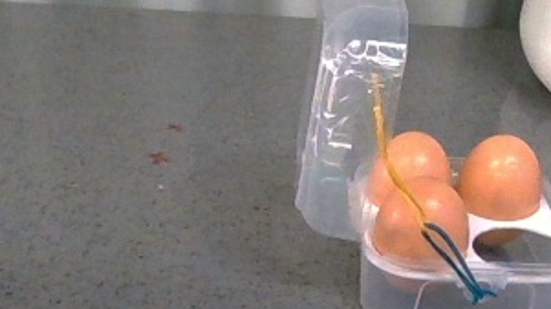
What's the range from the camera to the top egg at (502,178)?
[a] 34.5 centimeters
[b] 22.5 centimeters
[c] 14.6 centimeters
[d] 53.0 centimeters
a
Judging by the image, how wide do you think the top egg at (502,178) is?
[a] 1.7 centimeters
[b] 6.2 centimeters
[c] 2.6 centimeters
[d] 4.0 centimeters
d
